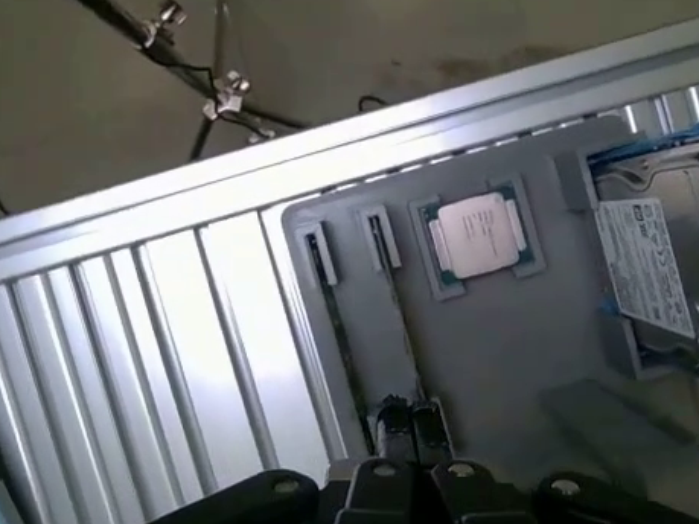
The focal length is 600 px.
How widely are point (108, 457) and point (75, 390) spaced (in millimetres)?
45

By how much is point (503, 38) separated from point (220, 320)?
1038mm

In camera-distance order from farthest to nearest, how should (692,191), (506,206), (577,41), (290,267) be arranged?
(577,41), (290,267), (506,206), (692,191)

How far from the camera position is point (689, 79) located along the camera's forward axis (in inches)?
13.49

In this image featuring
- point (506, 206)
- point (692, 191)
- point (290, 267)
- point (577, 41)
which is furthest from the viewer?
point (577, 41)

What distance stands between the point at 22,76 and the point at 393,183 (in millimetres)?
1178

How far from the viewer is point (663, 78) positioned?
0.343 metres

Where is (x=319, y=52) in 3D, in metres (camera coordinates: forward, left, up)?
(1.189, 0.061, 0.421)

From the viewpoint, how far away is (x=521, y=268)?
0.334 meters

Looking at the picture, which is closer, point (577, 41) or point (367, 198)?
point (367, 198)

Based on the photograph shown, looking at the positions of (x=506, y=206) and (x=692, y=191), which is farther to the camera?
(x=506, y=206)

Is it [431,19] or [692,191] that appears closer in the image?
[692,191]

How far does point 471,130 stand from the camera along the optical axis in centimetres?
34.6

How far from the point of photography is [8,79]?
122.4cm

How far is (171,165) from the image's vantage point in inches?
48.07

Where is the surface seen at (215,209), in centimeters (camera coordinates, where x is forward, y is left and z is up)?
(35.1, 7.8, 3.1)

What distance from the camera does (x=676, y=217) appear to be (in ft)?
0.773

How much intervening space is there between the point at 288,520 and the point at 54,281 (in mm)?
307

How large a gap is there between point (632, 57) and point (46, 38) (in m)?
1.231

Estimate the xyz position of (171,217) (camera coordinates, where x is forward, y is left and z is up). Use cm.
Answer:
(35.1, 10.4, 2.7)

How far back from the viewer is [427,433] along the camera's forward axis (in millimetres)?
135

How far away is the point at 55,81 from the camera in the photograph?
1221mm

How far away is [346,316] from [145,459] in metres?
0.148
